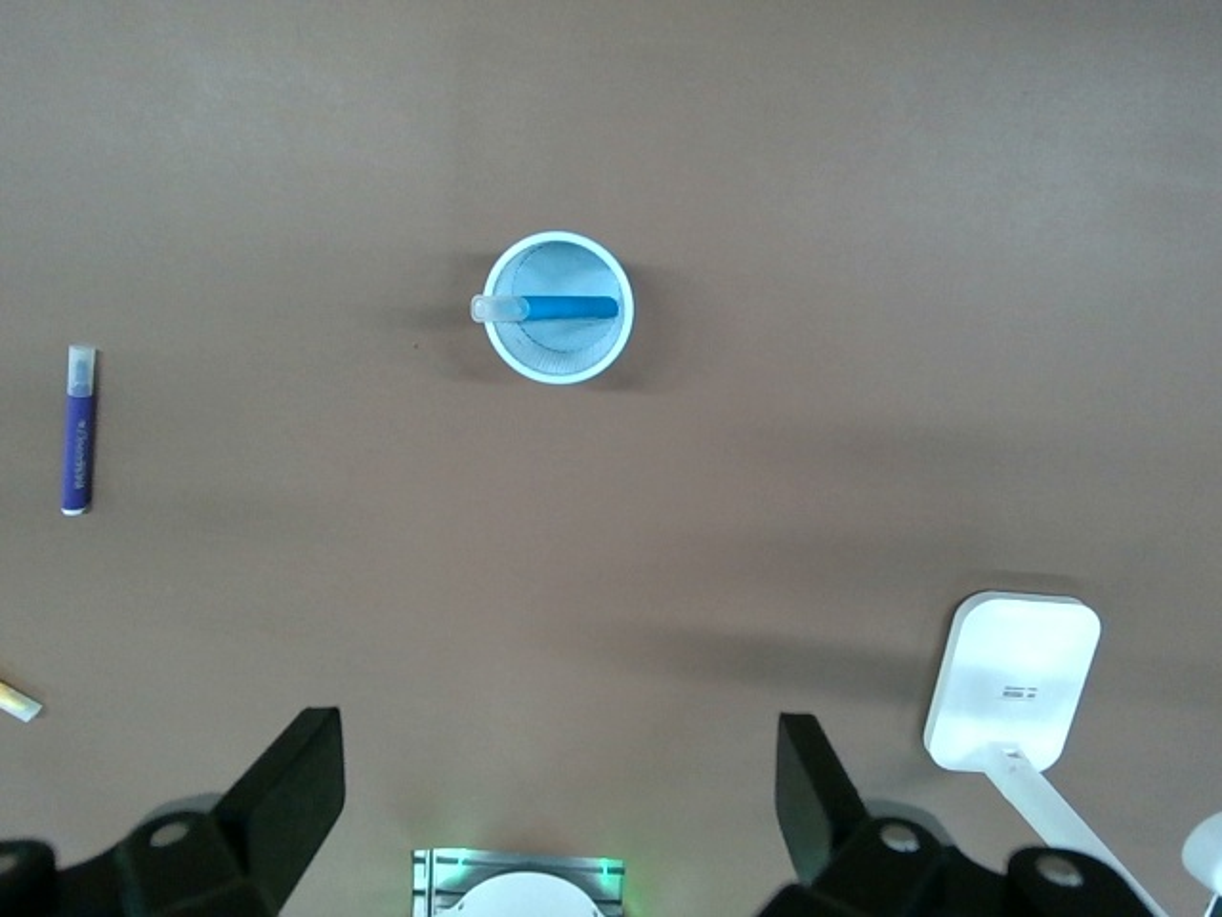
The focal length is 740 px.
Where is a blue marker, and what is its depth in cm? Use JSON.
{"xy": [79, 415], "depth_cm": 53.9}
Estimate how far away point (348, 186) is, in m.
0.509
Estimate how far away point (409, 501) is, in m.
0.576
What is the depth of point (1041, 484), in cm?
58.4
